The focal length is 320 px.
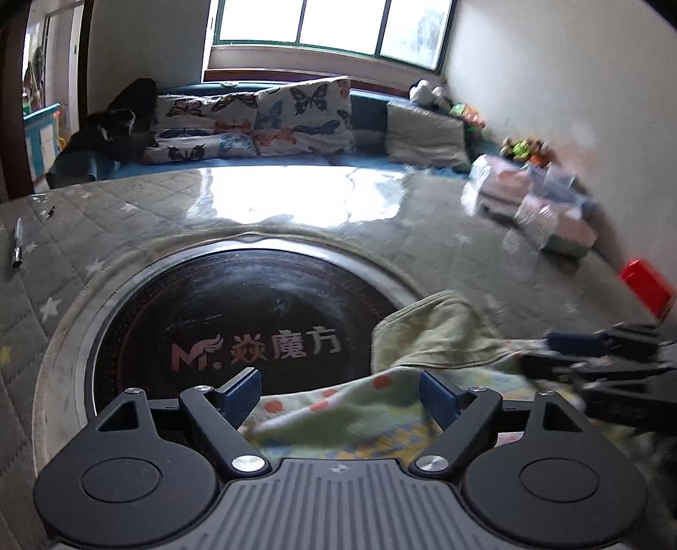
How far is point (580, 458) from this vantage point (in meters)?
0.05

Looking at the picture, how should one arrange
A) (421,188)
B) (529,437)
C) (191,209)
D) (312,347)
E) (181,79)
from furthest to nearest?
(181,79), (421,188), (191,209), (312,347), (529,437)

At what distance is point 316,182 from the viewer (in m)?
0.42

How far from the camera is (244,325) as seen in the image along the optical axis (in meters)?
0.21

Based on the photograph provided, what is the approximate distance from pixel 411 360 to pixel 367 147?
6.217 ft

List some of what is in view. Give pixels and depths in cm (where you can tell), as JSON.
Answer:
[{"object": "pen", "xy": [17, 248]}, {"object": "round black hotplate", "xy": [237, 321], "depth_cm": 21.2}, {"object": "red box", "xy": [647, 283]}]

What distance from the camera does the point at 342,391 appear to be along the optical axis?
157 mm

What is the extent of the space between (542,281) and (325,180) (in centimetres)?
32.0

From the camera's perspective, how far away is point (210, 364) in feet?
0.60

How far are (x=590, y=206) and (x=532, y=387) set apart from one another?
1.75 meters

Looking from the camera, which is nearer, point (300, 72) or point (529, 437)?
point (529, 437)

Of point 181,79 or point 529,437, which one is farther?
point 181,79

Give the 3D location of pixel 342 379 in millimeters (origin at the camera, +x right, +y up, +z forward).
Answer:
(1, -50, 191)

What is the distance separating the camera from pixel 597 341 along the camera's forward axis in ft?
0.57

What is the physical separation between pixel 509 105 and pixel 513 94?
0.10 metres

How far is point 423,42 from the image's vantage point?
2.11 metres

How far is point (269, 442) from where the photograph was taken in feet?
0.45

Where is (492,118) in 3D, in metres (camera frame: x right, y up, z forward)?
(1.169, 1.390, 1.934)
